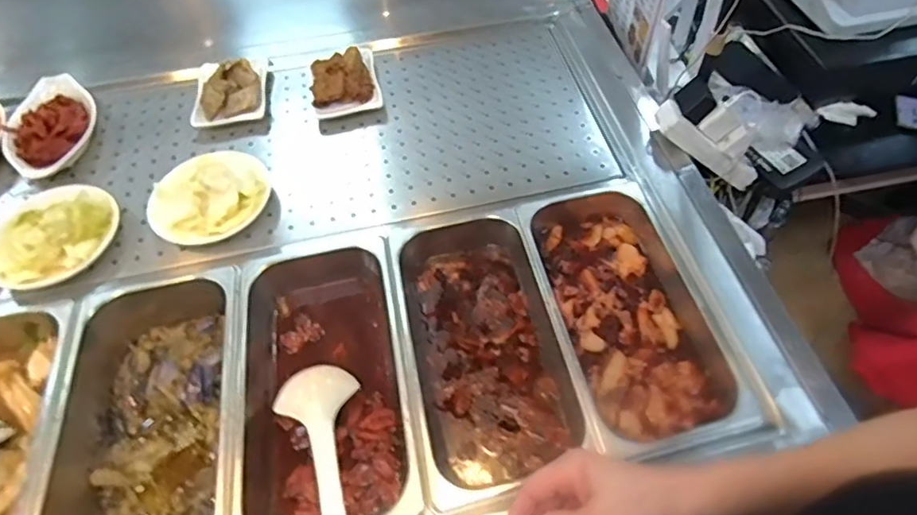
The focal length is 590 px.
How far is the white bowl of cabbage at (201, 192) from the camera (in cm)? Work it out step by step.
Opposite edges: (149, 197), (270, 197)
Actual size ~ 15.4 cm
Apparent size = 270 - 149 = 121 px
Distance = focal length * actual size / apparent size = 590 * 15.4 / 121 = 75.1 cm
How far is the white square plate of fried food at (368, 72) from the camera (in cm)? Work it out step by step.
Opposite edges: (311, 89), (377, 75)
Actual size ~ 10.1 cm
Apparent size = sqrt((377 - 311)**2 + (89 - 75)**2) = 67 px
Distance = focal length * actual size / apparent size = 590 * 10.1 / 67 = 88.9 cm
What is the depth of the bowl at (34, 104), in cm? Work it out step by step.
Opposite edges: (85, 87), (16, 171)
Actual size ~ 15.2 cm
Apparent size = sqrt((85 - 16)**2 + (171 - 87)**2) = 109 px
Distance = focal length * actual size / apparent size = 590 * 15.2 / 109 = 82.3 cm
